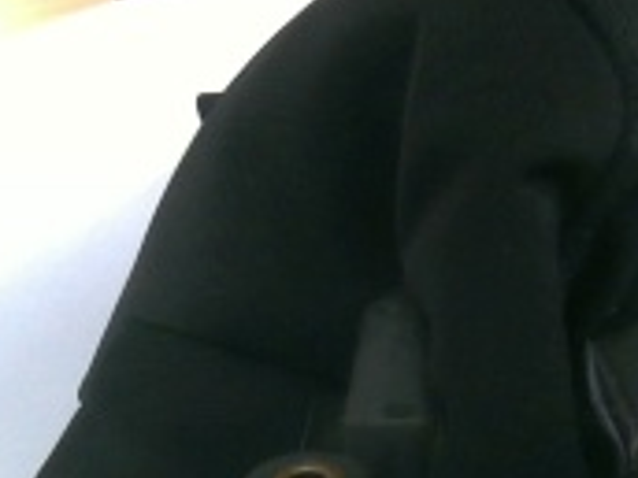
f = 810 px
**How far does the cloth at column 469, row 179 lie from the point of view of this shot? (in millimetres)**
Depth: 103 mm.

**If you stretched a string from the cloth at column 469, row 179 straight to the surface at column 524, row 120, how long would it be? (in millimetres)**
Around 11 mm.

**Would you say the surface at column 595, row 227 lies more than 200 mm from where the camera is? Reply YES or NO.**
NO

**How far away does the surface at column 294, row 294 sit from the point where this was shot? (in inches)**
About 5.9 in from the camera.

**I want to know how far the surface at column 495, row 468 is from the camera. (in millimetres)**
85 mm.

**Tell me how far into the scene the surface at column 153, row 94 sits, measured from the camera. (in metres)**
0.344 m.

